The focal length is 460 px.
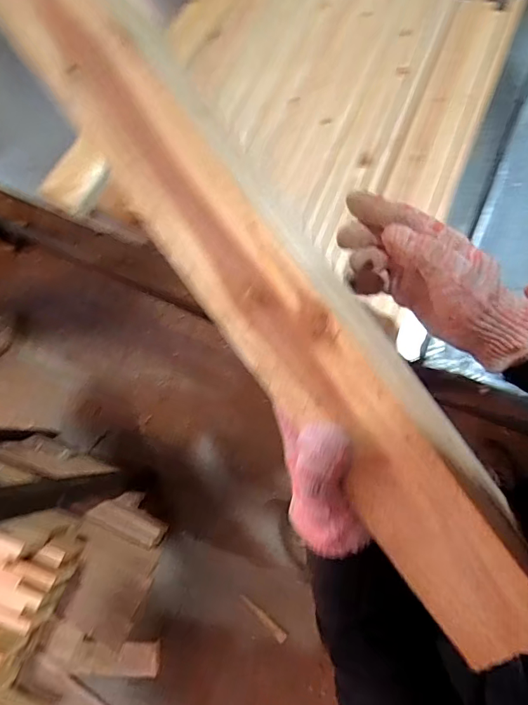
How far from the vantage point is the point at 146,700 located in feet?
3.837

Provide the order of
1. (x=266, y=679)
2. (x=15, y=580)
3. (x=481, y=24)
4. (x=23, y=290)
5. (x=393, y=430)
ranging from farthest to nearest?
(x=23, y=290) → (x=266, y=679) → (x=15, y=580) → (x=481, y=24) → (x=393, y=430)

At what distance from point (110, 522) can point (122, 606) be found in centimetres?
17.1

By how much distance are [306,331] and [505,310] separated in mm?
162

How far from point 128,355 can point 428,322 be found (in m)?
1.038

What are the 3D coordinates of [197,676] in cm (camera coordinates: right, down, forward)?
(-15.8, 77.3, 118.4)

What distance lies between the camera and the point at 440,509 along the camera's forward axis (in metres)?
0.247

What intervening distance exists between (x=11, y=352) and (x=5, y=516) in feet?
2.627

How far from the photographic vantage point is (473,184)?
0.555m

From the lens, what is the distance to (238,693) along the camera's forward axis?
117.4 cm

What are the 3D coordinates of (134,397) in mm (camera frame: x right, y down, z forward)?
(-348, 119, 1281)

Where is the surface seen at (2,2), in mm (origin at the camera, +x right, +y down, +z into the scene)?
(-155, -208, 266)

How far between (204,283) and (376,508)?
16.0 centimetres

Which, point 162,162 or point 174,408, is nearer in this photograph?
point 162,162

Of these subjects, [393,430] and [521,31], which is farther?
[521,31]

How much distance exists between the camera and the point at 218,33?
0.642 metres

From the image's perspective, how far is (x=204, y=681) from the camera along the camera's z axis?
1182mm

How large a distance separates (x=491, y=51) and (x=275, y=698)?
1363 mm

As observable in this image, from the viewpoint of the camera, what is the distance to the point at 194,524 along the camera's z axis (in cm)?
121.6

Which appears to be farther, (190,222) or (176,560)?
(176,560)

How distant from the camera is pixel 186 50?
2.219 ft

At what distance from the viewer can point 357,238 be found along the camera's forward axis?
36.2cm

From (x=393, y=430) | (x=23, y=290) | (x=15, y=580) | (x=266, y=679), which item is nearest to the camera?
(x=393, y=430)
